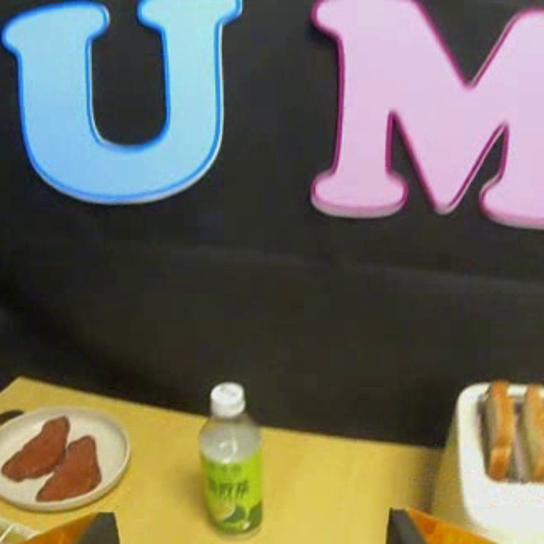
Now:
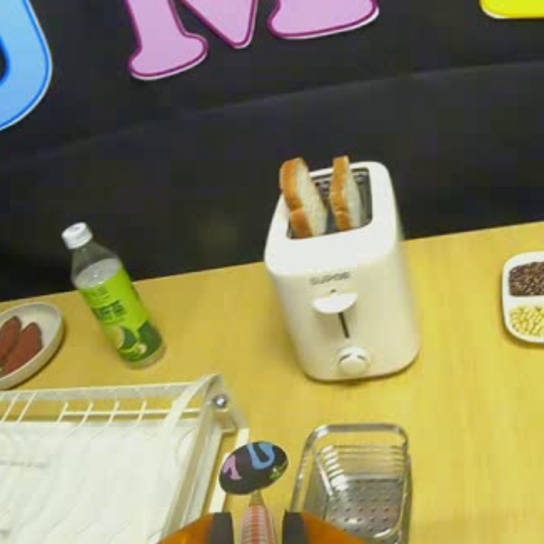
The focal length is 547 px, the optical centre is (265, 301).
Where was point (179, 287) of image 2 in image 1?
[268, 442]
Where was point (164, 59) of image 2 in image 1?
[355, 194]
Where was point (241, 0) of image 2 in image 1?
[465, 157]
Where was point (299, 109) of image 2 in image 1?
[463, 294]
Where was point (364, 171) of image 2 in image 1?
out of view
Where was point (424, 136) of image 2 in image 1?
out of view
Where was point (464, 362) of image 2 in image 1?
out of view
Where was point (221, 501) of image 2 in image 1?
out of view
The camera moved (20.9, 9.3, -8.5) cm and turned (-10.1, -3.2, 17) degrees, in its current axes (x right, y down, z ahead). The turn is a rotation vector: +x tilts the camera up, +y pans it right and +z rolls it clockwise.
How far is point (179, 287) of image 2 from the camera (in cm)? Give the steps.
Same point in image 1: (268, 442)
Lens distortion: too large to triangulate
Estimated depth ≈ 78.5 cm
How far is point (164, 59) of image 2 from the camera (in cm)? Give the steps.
Same point in image 1: (355, 194)
Lens distortion: too large to triangulate
Estimated depth ≈ 65.8 cm
